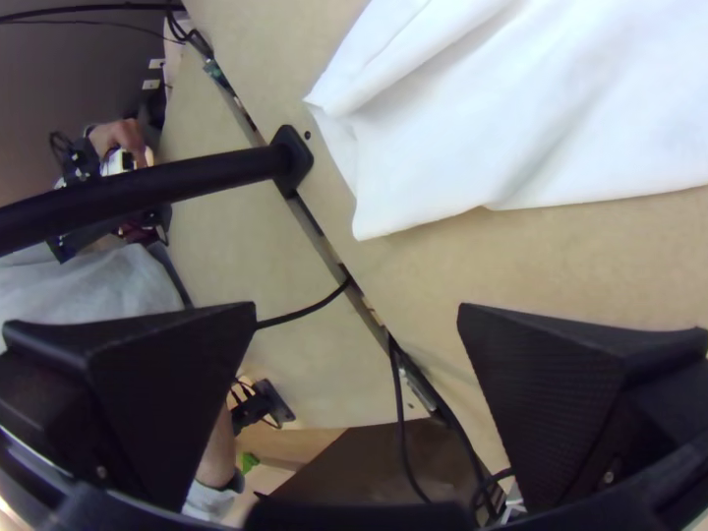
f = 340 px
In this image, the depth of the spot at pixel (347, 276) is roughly 28 cm.
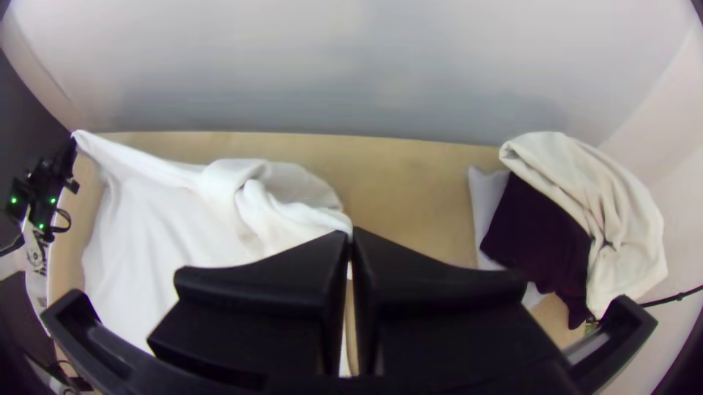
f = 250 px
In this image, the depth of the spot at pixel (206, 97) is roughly 49 cm.
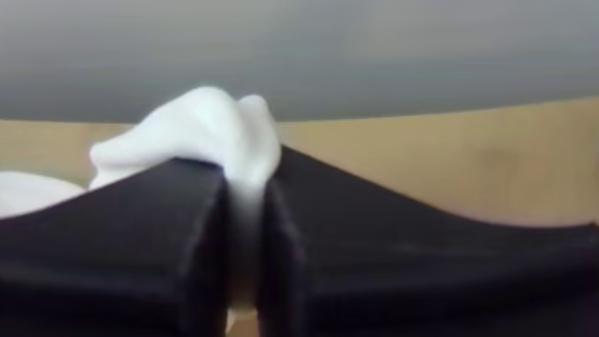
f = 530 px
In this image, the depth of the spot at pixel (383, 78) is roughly 52 cm.
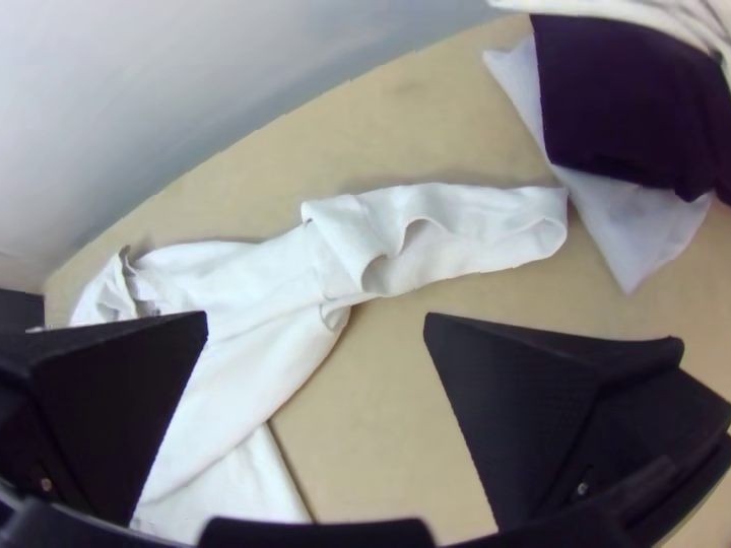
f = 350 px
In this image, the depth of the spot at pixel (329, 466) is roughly 26 cm.
